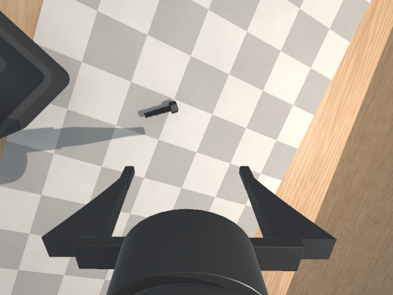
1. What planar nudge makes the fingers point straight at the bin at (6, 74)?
Left by 180 millimetres, then up by 70 millimetres.
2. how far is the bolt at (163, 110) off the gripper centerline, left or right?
Left by 27 millimetres.
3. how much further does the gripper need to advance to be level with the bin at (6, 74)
61 millimetres.
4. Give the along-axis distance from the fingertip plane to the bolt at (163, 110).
86 millimetres.
